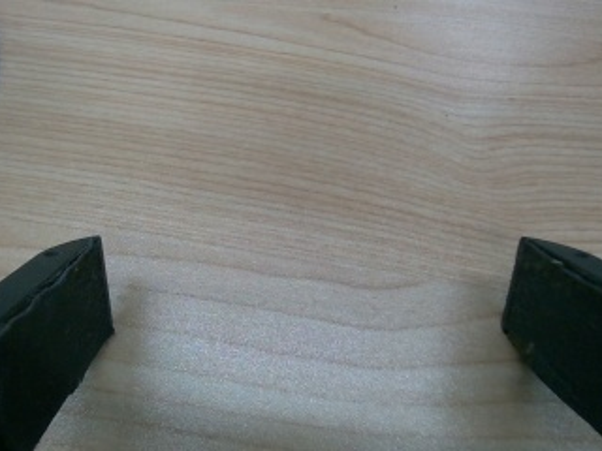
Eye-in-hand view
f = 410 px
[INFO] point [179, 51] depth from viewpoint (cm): 13.1
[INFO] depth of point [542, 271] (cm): 7.7
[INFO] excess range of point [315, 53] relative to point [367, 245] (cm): 3.0
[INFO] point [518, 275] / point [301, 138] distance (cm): 6.5
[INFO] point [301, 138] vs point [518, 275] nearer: point [518, 275]
